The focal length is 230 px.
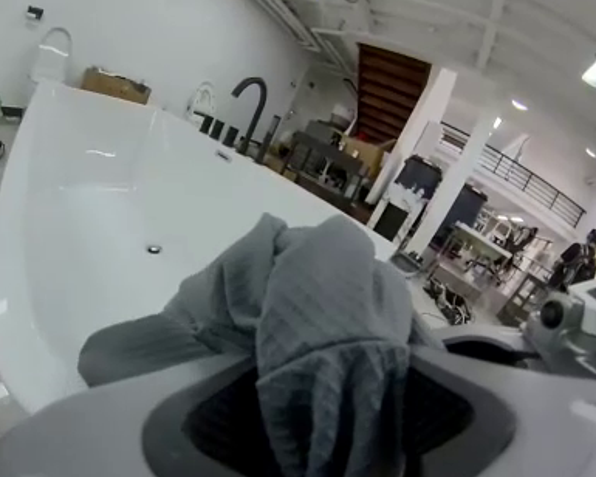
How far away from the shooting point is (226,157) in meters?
0.868

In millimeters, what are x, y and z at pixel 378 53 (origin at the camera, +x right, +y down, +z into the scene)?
(1202, -2930, 2934)

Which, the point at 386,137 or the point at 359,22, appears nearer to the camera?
the point at 359,22

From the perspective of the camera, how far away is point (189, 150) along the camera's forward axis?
0.952 meters

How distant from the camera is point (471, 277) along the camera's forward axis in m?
2.449

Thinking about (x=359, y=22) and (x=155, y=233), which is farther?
(x=359, y=22)

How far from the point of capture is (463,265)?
2.735m

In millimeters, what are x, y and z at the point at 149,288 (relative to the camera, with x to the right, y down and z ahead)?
(-485, 163, 694)

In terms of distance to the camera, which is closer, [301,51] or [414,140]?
[414,140]

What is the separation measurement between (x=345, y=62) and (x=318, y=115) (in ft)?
4.272

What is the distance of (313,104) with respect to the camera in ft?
15.739

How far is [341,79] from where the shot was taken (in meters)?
4.538

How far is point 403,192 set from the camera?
2310 mm

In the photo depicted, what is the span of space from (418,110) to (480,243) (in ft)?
6.357

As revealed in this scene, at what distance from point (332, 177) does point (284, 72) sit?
2.441 meters

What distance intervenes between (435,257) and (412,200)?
0.915 m

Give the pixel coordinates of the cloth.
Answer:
[328, 352]

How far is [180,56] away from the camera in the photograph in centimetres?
237.8
